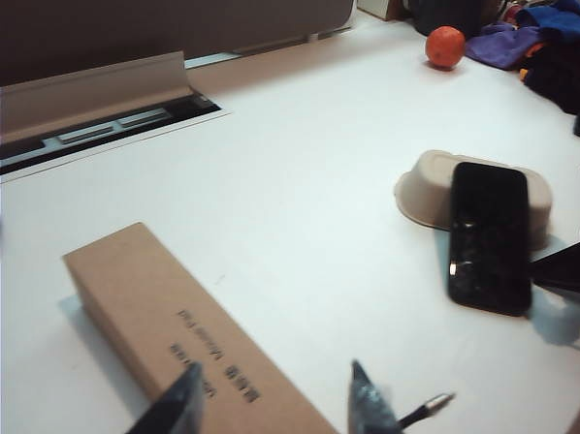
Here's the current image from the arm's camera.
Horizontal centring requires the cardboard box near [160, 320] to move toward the right.
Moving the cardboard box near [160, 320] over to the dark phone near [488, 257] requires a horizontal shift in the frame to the right.
